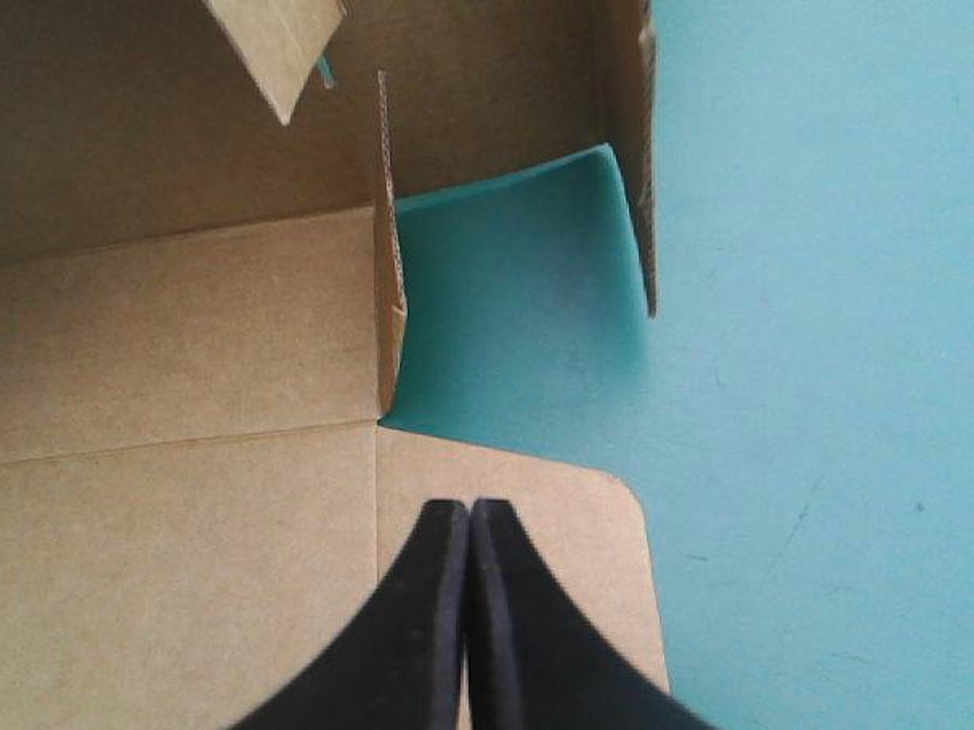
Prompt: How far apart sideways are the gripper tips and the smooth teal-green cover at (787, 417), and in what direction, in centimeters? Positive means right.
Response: 11.7

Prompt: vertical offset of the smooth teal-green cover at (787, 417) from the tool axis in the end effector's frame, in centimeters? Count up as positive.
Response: -5.2

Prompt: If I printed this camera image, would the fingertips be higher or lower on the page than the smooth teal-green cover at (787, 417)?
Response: lower

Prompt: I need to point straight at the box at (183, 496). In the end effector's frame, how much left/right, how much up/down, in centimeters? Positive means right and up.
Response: -11.1, -9.4

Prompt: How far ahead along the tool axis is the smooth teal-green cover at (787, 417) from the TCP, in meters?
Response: 0.157

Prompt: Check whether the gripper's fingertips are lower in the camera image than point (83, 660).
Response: no

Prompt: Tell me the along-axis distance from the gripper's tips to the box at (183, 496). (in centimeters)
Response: 17.2

